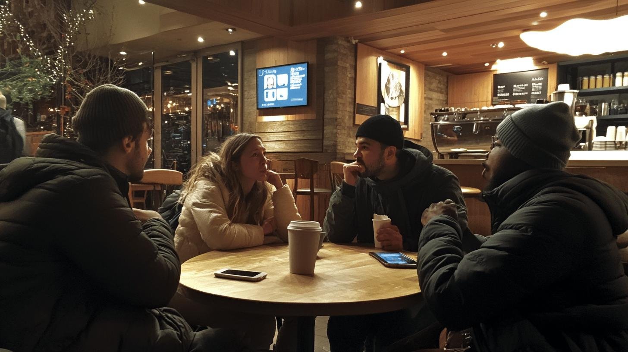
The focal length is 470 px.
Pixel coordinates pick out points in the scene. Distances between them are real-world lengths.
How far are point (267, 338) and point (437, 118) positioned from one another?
16.5 ft

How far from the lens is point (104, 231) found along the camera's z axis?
1172 millimetres

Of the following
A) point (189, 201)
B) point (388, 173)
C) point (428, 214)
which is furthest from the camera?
point (388, 173)

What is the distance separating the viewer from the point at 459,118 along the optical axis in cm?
608

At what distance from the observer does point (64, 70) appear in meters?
6.53

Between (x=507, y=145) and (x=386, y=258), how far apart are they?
654 millimetres

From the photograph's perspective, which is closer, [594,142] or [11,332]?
[11,332]

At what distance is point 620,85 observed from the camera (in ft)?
25.0

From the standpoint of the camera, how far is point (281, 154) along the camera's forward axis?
796 centimetres

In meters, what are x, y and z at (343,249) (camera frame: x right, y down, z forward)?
(0.13, 0.33, 2.11)

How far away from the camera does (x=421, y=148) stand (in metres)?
2.69

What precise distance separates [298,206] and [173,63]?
420 cm

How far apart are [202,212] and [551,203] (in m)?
1.43

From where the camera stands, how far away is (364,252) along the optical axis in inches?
80.7

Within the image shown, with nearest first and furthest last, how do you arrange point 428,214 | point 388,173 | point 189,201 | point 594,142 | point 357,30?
point 428,214 → point 189,201 → point 388,173 → point 594,142 → point 357,30

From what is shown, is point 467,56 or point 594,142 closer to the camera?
point 594,142

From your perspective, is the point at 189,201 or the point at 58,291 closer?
the point at 58,291

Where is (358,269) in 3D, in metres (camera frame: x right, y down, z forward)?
(0.16, 0.33, 1.67)

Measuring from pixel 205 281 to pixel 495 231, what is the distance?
0.92m

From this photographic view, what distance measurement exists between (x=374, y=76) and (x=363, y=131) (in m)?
5.62

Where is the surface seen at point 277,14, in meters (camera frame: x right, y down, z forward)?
(-0.52, -2.35, 6.82)

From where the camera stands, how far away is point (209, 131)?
8.91 meters

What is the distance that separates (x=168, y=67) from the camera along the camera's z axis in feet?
31.2
